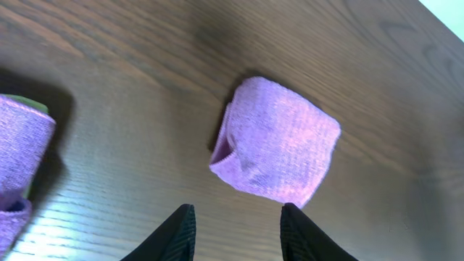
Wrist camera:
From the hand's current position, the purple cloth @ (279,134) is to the right.
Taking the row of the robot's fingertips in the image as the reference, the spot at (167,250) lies below it.
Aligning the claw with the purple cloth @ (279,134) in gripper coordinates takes 5.1 centimeters right and 4.8 centimeters down.
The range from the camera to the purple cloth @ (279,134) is 26.5 centimeters.
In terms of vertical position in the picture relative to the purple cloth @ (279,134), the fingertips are further down.
